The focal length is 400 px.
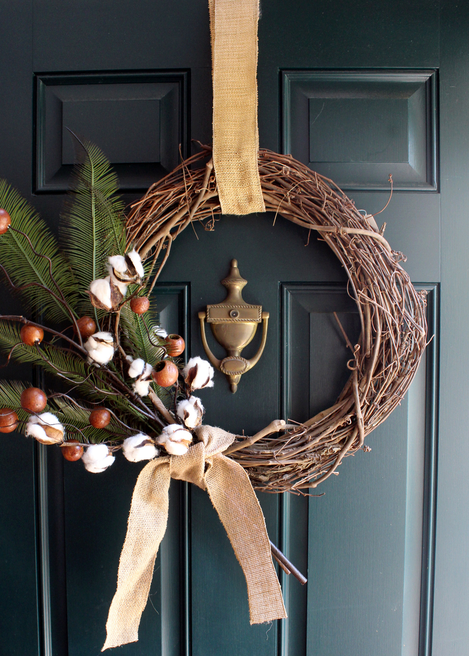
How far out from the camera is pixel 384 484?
0.73 metres

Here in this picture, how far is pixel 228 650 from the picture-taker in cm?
73

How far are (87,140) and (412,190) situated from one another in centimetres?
59

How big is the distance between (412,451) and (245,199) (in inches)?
21.6

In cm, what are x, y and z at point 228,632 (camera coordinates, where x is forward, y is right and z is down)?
(73, -1, 56)

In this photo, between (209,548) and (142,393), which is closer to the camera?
(142,393)

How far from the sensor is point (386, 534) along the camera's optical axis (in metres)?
0.74

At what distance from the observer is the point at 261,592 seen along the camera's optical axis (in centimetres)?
61

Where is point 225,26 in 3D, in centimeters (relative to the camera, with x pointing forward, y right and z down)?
(64, -1, -49)

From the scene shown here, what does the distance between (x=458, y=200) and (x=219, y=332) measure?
0.50 metres

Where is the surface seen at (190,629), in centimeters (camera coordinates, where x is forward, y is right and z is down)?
(73, -8, 56)

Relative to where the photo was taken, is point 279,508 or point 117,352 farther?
point 279,508

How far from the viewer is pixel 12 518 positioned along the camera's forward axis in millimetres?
735

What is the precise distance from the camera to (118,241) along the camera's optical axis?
59 cm

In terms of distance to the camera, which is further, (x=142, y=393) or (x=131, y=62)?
(x=131, y=62)

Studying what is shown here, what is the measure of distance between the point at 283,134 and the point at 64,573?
2.95 feet

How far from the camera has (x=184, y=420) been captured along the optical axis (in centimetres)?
58

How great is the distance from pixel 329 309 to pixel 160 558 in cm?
55

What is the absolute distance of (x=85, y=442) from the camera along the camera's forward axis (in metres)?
0.59

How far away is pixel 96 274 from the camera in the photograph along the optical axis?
0.60 meters

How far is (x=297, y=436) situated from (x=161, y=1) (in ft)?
2.59
